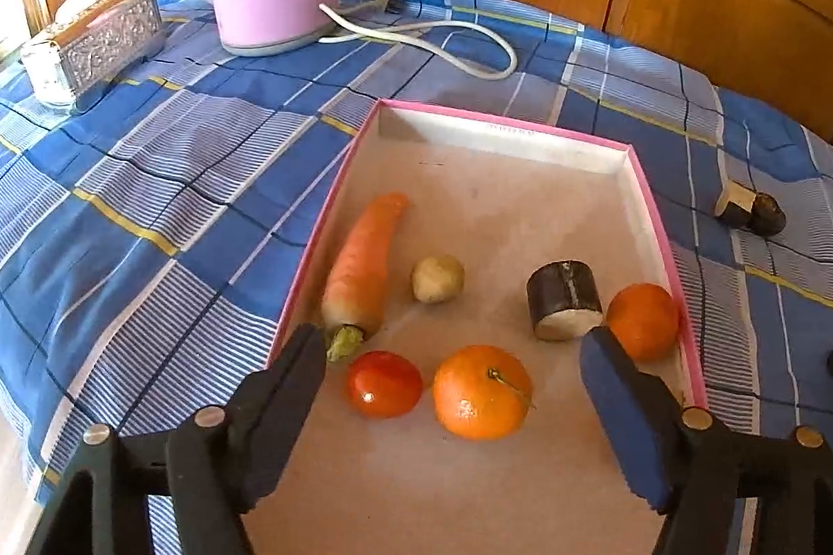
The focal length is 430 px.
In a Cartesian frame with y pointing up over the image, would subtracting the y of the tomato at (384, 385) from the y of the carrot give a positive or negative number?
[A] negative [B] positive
B
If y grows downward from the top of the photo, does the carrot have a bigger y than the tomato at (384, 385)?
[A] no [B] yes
A
